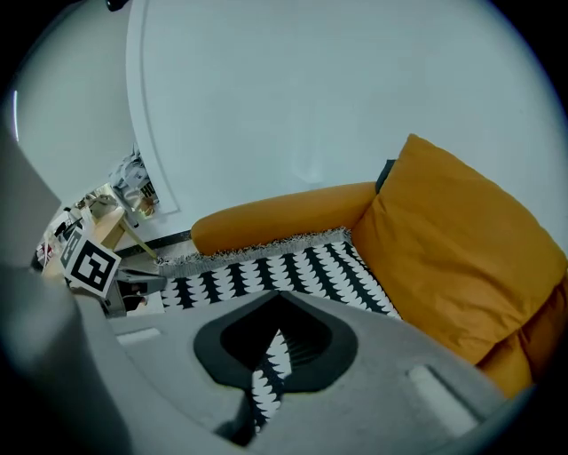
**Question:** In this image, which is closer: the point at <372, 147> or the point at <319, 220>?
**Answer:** The point at <319, 220>.

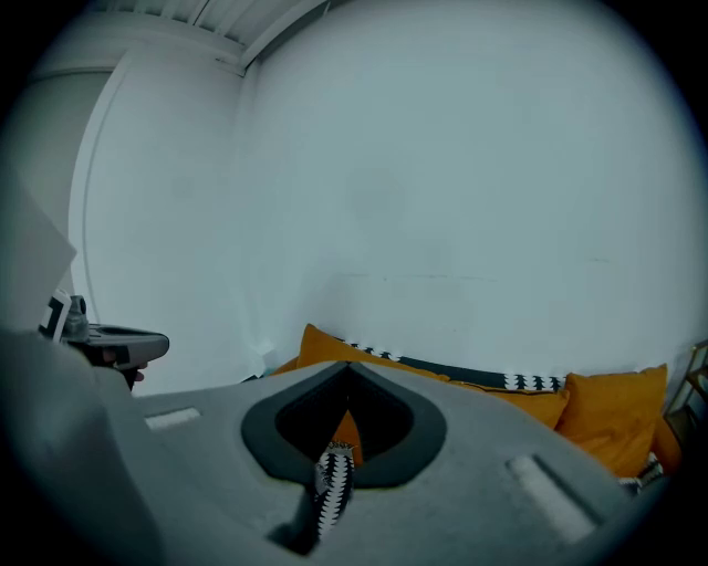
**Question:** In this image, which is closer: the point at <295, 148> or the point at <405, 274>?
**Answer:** The point at <405, 274>.

